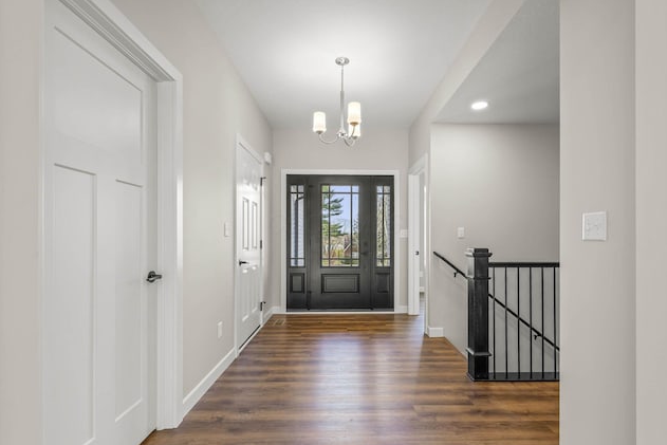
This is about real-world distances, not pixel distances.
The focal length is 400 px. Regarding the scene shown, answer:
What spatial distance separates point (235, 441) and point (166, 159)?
154 centimetres

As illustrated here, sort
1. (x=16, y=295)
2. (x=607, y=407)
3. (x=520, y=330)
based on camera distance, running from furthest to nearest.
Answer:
(x=520, y=330) → (x=607, y=407) → (x=16, y=295)

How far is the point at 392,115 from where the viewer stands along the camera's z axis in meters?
5.08

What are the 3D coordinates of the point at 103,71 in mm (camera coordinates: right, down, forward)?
(-979, -642, 1710)

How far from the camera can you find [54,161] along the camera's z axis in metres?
1.40

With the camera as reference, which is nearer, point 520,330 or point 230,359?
point 230,359

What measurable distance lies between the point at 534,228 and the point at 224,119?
3.48 m

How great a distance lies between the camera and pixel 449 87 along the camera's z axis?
143 inches

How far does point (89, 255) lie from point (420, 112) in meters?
4.15

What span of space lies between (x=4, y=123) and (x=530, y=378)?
3307 millimetres

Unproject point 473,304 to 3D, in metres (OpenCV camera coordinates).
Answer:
(1.09, 0.64, 3.12)

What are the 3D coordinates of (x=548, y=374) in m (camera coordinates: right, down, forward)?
(1.64, 1.16, 3.05)

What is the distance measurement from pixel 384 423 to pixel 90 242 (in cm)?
178

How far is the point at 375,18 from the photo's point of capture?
9.20 ft

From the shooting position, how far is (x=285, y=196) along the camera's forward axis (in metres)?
5.67

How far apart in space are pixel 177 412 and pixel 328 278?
3.61m

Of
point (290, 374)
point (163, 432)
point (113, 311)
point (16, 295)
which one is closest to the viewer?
point (16, 295)

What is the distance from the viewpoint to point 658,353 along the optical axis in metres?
1.08

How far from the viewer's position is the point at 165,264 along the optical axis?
7.17 feet

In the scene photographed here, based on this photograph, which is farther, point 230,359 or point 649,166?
point 230,359

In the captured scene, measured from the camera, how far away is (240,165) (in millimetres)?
3790

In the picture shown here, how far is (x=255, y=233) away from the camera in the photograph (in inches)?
178

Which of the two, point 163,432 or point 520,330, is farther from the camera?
point 520,330
